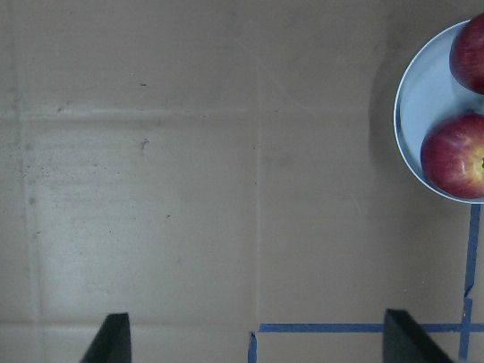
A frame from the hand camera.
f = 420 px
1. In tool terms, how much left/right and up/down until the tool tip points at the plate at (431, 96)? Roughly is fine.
Translate 197 mm to the right and 108 mm up.
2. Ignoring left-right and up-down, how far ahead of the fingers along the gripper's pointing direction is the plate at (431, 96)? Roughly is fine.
Something like 276 mm.
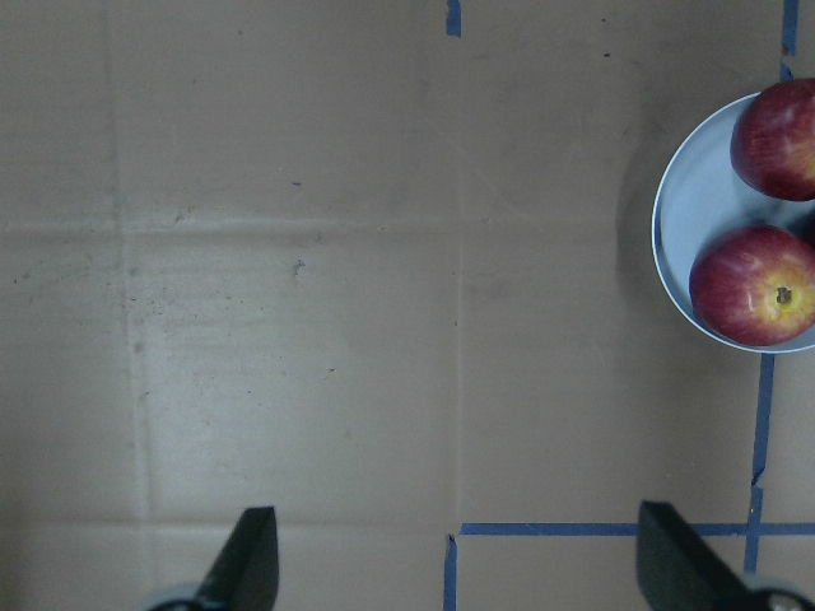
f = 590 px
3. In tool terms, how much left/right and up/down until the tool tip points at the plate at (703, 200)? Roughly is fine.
Translate 196 mm to the right and 107 mm up.
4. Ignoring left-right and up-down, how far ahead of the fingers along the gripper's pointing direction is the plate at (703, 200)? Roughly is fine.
Something like 277 mm.
